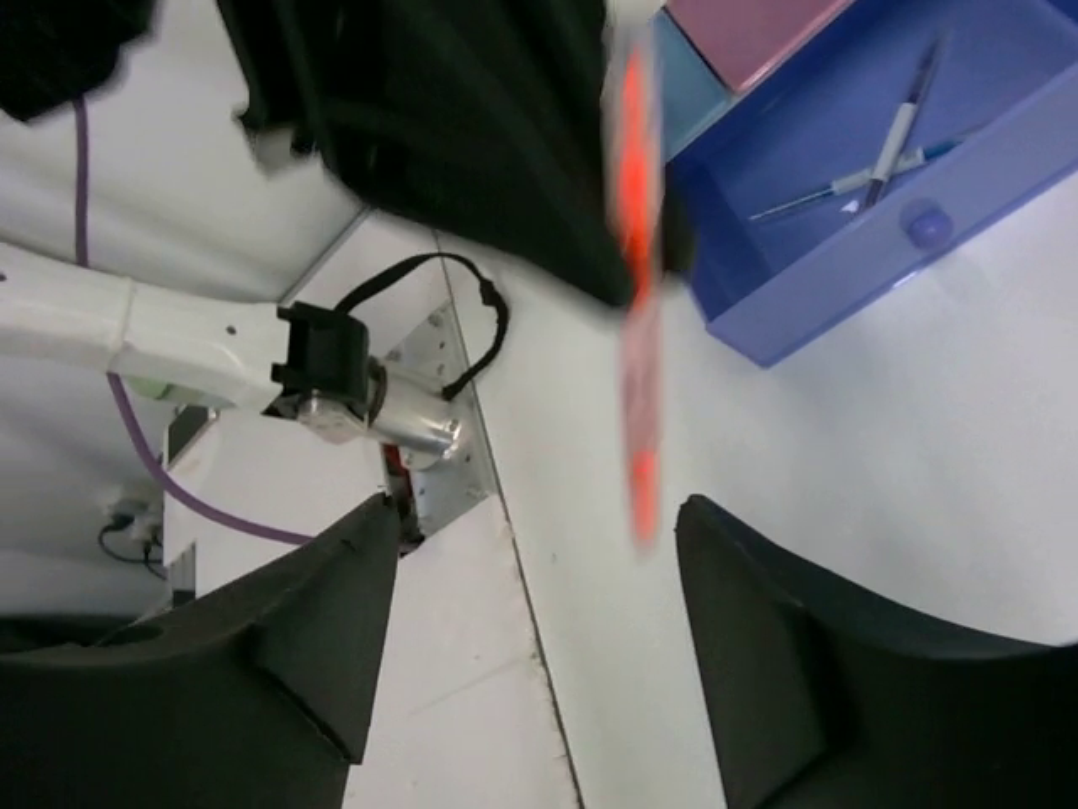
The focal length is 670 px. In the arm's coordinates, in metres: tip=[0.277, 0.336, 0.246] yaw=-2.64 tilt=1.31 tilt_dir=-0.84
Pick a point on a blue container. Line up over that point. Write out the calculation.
Blue container: pixel (777, 282)
Where the gripper would land: (871, 592)
Offset right in the picture ≈ 0.001 m
Offset up in the picture ≈ 0.144 m
Picture right, in the arm's axes = (cos(yaw), sin(yaw)) = (cos(-2.64), sin(-2.64)) = (-0.877, -0.481)
Picture up, in the arm's axes = (-sin(yaw), cos(yaw)) = (0.481, -0.877)
Move = offset right × picture right + offset up × picture up = 0.001 × (-0.877, -0.481) + 0.144 × (0.481, -0.877) = (0.068, -0.127) m
New position = tip + move = (0.277, 0.336) + (0.068, -0.127) = (0.345, 0.209) m
Length of the move = √(0.068² + (-0.127)²) = 0.144 m
Already lined up (within 0.02 m)? 0.144 ≥ 0.02, so no
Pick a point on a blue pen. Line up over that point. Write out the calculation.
Blue pen: pixel (832, 189)
Where the gripper would land: (871, 592)
Offset right in the picture ≈ 0.021 m, ignoring height (the point only appears left of the landing spot because of the viewpoint)
Offset up in the picture ≈ 0.232 m
Picture right, in the arm's axes = (cos(yaw), sin(yaw)) = (cos(-2.64), sin(-2.64)) = (-0.877, -0.481)
Picture up, in the arm's axes = (-sin(yaw), cos(yaw)) = (0.481, -0.877)
Move = offset right × picture right + offset up × picture up = 0.021 × (-0.877, -0.481) + 0.232 × (0.481, -0.877) = (0.093, -0.214) m
New position = tip + move = (0.277, 0.336) + (0.093, -0.214) = (0.370, 0.122) m
Length of the move = √(0.093² + (-0.214)²) = 0.233 m
Already lined up (within 0.02 m)? 0.233 ≥ 0.02, so no
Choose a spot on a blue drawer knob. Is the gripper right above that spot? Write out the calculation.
Blue drawer knob: pixel (927, 223)
Where the gripper would land: (871, 592)
Offset right in the picture ≈ 0.068 m
Offset up in the picture ≈ 0.165 m
Picture right, in the arm's axes = (cos(yaw), sin(yaw)) = (cos(-2.64), sin(-2.64)) = (-0.877, -0.481)
Picture up, in the arm's axes = (-sin(yaw), cos(yaw)) = (0.481, -0.877)
Move = offset right × picture right + offset up × picture up = 0.068 × (-0.877, -0.481) + 0.165 × (0.481, -0.877) = (0.020, -0.177) m
New position = tip + move = (0.277, 0.336) + (0.020, -0.177) = (0.297, 0.159) m
Length of the move = √(0.020² + (-0.177)²) = 0.178 m
Lined up (within 0.02 m)? 0.178 ≥ 0.02, so no
